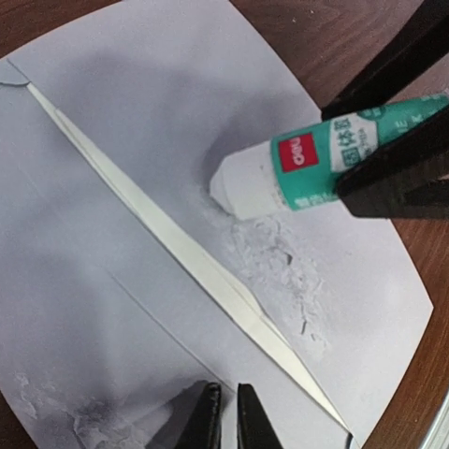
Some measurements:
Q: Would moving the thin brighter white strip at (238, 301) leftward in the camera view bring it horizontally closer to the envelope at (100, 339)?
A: Yes
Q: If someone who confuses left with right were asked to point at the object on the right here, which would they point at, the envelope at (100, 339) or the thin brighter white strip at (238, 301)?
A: The envelope
